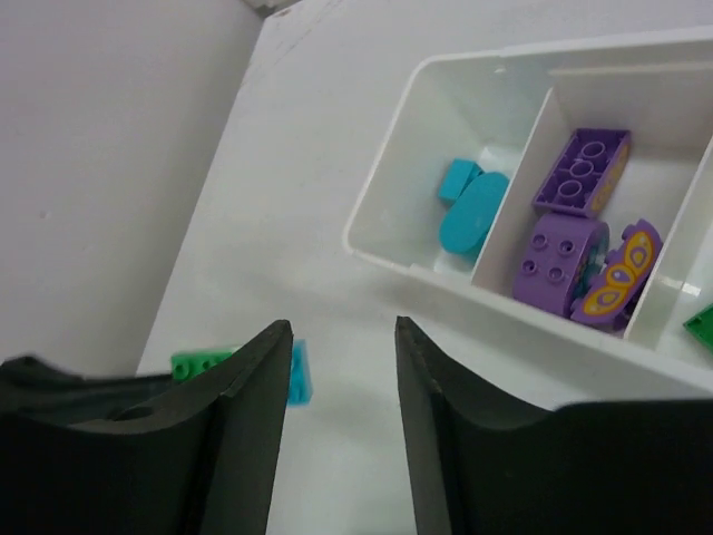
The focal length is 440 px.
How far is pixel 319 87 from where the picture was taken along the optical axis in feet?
1.774

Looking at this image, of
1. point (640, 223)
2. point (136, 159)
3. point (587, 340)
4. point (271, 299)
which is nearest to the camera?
point (587, 340)

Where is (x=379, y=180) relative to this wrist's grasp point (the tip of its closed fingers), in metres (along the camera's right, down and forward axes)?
(0.019, -0.080, 0.146)

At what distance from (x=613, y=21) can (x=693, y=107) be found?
13.6 cm

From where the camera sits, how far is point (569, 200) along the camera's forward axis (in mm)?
258

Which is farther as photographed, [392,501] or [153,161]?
[153,161]

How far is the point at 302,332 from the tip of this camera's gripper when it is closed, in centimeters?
28.6

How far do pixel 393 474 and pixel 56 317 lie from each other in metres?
0.560

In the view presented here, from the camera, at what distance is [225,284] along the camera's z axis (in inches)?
21.44

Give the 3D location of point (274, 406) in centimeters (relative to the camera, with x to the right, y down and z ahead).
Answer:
(-2.1, 3.4, 11.2)

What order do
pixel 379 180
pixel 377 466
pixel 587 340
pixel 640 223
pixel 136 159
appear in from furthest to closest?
pixel 136 159
pixel 377 466
pixel 379 180
pixel 640 223
pixel 587 340

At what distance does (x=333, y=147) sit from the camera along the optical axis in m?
0.485

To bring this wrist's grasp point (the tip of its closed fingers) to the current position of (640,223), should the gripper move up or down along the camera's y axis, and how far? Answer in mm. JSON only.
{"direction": "up", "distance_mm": 44}

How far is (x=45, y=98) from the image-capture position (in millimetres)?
579

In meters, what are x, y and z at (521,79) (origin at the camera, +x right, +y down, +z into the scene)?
(0.097, -0.113, 0.259)

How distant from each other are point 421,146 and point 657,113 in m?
0.140

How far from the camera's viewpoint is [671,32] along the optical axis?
191 mm

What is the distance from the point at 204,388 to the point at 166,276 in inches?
27.65

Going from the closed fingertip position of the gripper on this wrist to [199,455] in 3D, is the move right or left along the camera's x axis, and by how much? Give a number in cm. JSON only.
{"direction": "left", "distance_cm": 1.8}

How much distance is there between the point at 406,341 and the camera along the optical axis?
0.119m

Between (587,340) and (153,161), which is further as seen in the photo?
(153,161)

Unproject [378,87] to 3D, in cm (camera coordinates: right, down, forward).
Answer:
(2.1, -19.4, 46.4)

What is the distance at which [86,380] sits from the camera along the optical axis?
26.3cm

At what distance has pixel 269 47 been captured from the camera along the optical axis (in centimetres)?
66.9

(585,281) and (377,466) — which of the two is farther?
(377,466)

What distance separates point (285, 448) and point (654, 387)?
11.61 inches

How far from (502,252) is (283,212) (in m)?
0.308
